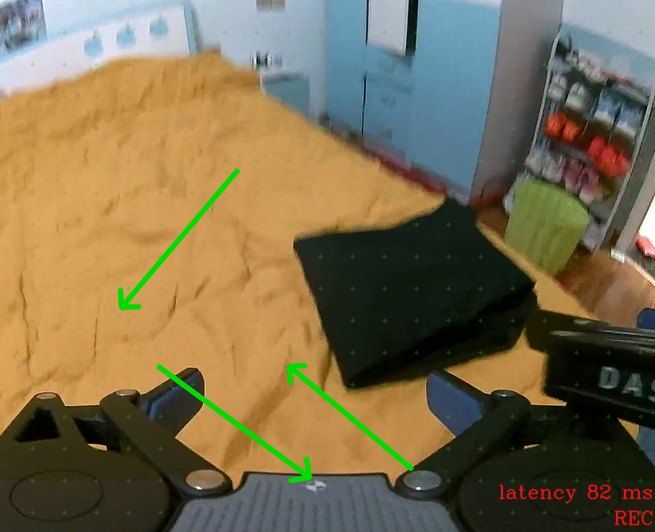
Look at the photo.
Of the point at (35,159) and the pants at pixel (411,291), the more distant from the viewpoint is the point at (35,159).
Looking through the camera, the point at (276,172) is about 64.4 centimeters away.
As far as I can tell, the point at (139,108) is 105.7 centimeters from the camera.
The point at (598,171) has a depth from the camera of 116.5 centimeters.
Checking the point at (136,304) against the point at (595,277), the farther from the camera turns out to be the point at (595,277).
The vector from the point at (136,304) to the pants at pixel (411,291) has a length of 30.0 centimeters.
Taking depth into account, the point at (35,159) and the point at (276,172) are 83.9 centimeters apart.
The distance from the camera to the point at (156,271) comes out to 43.2 centimeters.
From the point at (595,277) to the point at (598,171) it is 42.1 centimeters.
